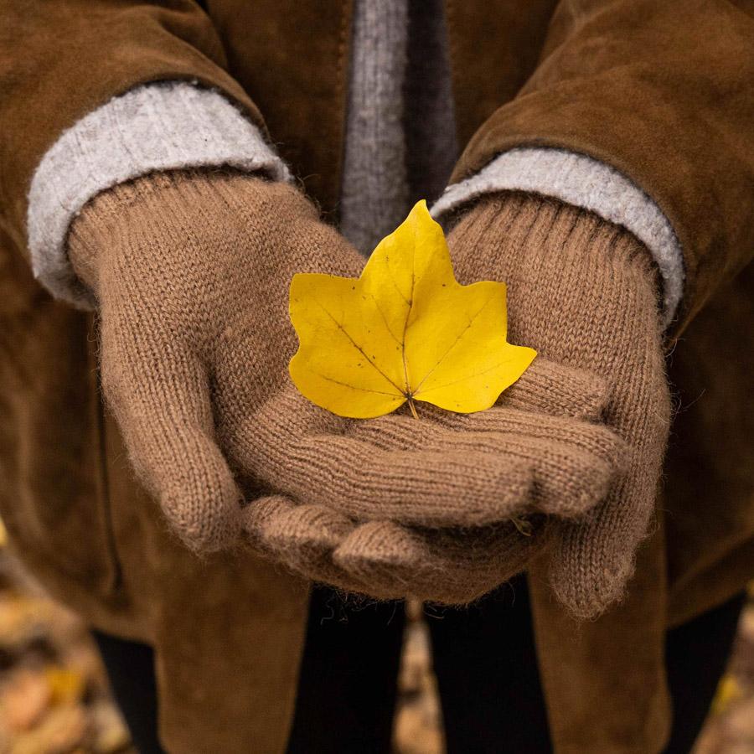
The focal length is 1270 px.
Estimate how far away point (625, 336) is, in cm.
37.7
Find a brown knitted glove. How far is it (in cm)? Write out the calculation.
Pixel: (241, 386)
Endpoints: (69, 240), (580, 512)
Span in the image = √((580 - 69)² + (512 - 240)²) = 579 px
Actual span ≈ 17.1 cm
Depth = focal length × actual span / span in the image = 1270 × 17.1 / 579 = 37.5 cm
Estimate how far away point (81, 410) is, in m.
0.504
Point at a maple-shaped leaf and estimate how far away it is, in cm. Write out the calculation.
Pixel: (403, 331)
Endpoints: (296, 331), (535, 351)
Span in the image = √((535 - 296)² + (351 - 331)²) = 240 px
Actual span ≈ 7.4 cm
Depth = focal length × actual span / span in the image = 1270 × 7.4 / 240 = 39.2 cm
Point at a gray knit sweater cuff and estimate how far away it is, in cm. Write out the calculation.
Pixel: (130, 157)
Endpoints: (29, 224), (230, 104)
Span in the image = √((230 - 29)² + (224 - 104)²) = 234 px
Actual span ≈ 7.5 cm
Depth = focal length × actual span / span in the image = 1270 × 7.5 / 234 = 40.7 cm
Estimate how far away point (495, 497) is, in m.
0.346
